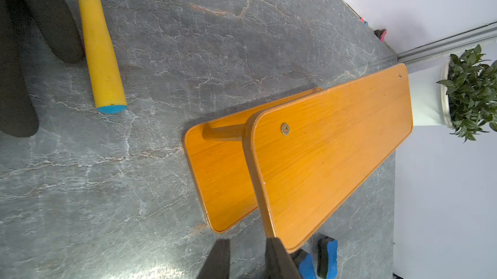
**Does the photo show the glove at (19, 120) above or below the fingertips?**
above

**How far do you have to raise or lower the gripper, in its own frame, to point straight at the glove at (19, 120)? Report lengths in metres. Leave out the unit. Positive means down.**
-0.035

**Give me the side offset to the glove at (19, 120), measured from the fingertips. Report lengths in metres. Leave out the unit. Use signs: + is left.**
+0.172

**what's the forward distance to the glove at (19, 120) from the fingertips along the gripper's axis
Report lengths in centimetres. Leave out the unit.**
7.4

